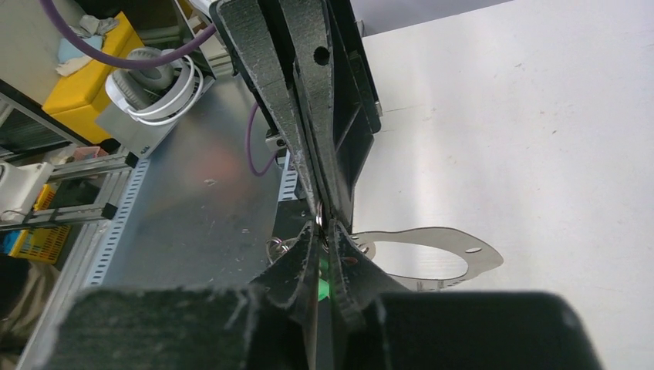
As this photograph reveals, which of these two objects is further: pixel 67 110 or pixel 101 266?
pixel 67 110

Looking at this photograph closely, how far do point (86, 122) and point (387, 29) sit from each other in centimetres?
216.1

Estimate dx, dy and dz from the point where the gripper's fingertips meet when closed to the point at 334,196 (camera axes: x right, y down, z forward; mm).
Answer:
(4, -14, -2)

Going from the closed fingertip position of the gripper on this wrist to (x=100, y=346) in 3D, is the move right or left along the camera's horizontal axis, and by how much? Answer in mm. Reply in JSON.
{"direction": "left", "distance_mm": 19}

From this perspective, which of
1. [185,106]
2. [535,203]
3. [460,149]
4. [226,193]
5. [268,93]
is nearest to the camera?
[268,93]

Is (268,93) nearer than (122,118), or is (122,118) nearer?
(268,93)

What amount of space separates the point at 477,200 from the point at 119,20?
8.950ft

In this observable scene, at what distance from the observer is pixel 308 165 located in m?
0.153

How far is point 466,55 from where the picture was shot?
21.51 inches

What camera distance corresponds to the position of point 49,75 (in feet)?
7.083

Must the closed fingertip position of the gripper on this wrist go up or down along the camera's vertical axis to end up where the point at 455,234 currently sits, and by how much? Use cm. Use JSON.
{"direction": "down", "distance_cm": 4.1}

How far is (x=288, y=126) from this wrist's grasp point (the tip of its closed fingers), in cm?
5.0

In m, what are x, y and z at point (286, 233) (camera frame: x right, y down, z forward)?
(-0.062, 0.068, 0.500)

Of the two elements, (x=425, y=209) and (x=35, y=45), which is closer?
(x=425, y=209)

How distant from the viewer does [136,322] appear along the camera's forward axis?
0.102 ft

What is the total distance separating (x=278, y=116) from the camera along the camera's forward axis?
16.1 centimetres

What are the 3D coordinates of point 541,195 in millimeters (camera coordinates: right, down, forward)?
(258, 9, 400)

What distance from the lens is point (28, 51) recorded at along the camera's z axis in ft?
6.768

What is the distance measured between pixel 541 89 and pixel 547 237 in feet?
0.732

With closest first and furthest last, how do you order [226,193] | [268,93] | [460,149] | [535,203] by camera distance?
[268,93]
[535,203]
[460,149]
[226,193]

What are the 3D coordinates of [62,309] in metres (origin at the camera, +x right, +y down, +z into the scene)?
(-0.472, 0.216, 0.585)

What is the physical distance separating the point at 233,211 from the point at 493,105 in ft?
1.438

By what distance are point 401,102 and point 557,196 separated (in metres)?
0.263

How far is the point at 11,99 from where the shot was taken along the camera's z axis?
199.4 cm

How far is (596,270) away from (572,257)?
0.91 inches

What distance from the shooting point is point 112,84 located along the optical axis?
711 mm

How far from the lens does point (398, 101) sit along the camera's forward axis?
0.549 m
